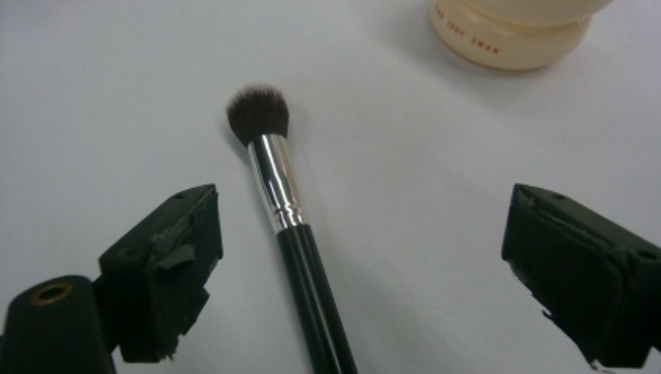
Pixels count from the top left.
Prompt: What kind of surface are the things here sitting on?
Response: They are on a plain, whitish surface.

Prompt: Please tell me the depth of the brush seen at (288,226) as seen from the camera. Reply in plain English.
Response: Somewhere near 15.6 centimeters.

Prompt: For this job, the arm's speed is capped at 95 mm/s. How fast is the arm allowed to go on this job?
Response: The arm may go no faster than 95 mm/s.

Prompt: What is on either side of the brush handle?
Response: The dark gripper jaws

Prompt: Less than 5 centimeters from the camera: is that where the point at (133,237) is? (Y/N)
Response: N.

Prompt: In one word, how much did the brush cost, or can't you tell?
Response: Unknown

